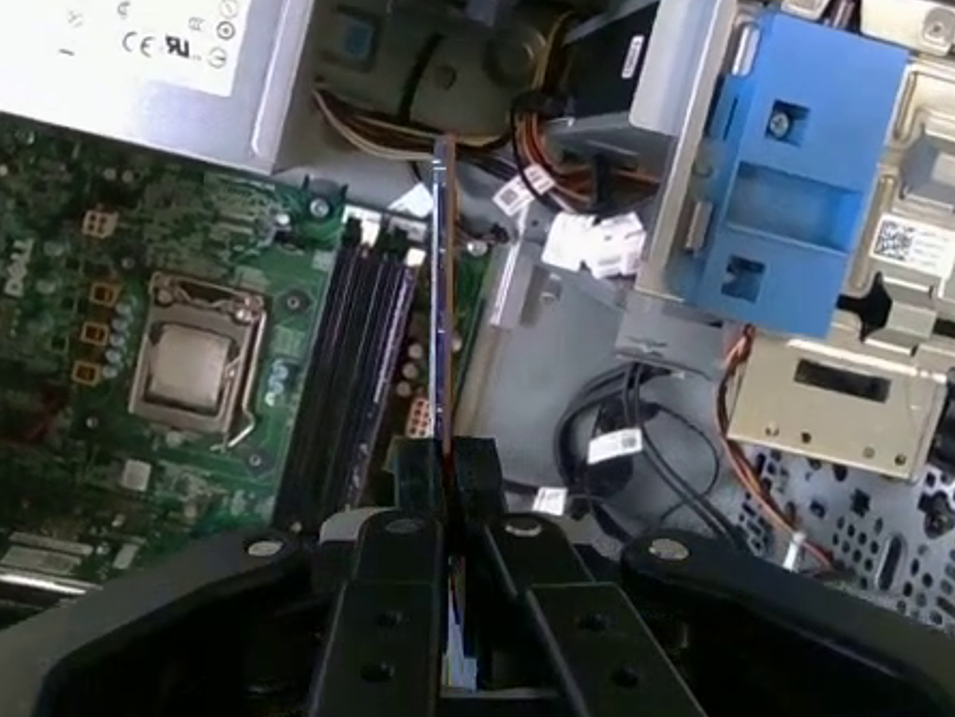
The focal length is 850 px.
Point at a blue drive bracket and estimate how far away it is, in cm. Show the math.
Pixel: (799, 123)
Edge pixels: (745, 321), (826, 29)
Apparent span = √((826 − 745)² + (321 − 29)²) = 303 px
Actual span ≈ 8.0 cm
Distance = focal length × actual span ÷ apparent span = 850 × 8.0 ÷ 303 = 22.4 cm
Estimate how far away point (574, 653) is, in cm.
8.4
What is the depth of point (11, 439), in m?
0.381
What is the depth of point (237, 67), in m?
0.229
